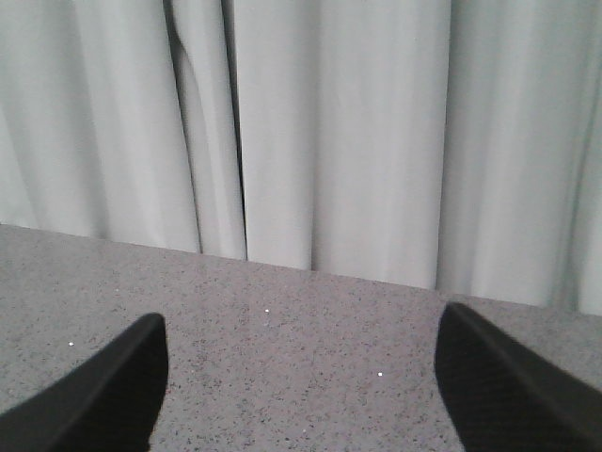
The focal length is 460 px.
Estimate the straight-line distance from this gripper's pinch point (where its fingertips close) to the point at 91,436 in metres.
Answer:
0.055

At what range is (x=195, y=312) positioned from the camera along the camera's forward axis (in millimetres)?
555

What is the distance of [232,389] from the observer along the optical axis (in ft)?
1.436

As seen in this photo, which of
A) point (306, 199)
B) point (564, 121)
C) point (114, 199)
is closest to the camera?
point (564, 121)

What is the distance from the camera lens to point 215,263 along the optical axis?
669 millimetres

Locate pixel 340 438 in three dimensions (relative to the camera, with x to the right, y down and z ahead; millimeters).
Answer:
(29, 184, 386)

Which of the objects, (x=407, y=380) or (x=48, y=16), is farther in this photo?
(x=48, y=16)

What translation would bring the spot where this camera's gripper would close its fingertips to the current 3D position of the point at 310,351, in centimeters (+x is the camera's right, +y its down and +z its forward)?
(0.6, 11.1, 37.0)

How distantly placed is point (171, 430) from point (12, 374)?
18.8cm

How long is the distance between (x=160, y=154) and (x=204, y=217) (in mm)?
109

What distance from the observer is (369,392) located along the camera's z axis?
43.4 centimetres

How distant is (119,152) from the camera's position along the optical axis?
2.321 feet

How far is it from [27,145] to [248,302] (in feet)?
1.471

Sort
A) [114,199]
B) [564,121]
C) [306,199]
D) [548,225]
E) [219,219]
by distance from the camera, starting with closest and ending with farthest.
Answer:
[564,121] → [548,225] → [306,199] → [219,219] → [114,199]

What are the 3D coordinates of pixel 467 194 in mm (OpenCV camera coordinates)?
(198, -27, 564)

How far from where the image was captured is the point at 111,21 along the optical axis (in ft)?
1.981

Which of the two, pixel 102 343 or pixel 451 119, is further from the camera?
pixel 451 119

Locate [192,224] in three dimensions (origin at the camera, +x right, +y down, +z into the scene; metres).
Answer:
(-0.170, 0.012, 0.696)

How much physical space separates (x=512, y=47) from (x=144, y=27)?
1.446 ft

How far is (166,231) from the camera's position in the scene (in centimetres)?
70.4

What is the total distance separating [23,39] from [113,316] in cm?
41.4

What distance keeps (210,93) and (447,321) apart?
1.805 ft

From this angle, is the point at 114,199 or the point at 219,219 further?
the point at 114,199

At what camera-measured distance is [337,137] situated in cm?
58.9

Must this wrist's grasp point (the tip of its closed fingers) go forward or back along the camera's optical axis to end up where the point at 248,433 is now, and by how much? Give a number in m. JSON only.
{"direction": "forward", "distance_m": 0.273}

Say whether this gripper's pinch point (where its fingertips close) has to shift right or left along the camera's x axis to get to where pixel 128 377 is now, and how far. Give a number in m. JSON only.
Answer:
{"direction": "left", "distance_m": 0.034}

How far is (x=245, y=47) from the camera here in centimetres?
56.2
